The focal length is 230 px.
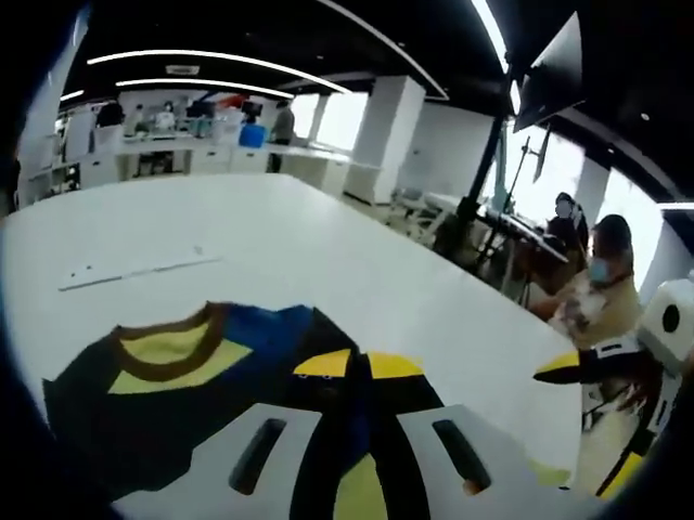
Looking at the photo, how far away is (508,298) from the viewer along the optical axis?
43.3 cm

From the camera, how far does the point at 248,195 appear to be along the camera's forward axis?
1.857 feet

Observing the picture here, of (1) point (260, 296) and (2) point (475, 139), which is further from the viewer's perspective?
(2) point (475, 139)

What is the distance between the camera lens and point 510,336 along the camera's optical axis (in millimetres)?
305

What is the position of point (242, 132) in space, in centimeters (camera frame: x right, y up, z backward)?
(-116.1, 124.7, -189.3)

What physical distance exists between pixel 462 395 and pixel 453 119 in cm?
507.6

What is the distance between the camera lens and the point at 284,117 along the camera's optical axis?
3.750 m

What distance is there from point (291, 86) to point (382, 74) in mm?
2848

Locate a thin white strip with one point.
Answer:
[136,269]

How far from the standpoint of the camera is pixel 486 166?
58.8cm

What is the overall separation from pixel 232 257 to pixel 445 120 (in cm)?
504.1

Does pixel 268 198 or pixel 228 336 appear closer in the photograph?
pixel 228 336

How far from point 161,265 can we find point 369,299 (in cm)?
29.9

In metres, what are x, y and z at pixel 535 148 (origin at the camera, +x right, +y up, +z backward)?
(1.225, 0.733, -1.101)

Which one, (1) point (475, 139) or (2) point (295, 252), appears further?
(1) point (475, 139)

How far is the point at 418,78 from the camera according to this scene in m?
3.349

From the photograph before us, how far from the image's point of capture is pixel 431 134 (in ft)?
13.796

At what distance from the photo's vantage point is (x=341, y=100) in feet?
15.442
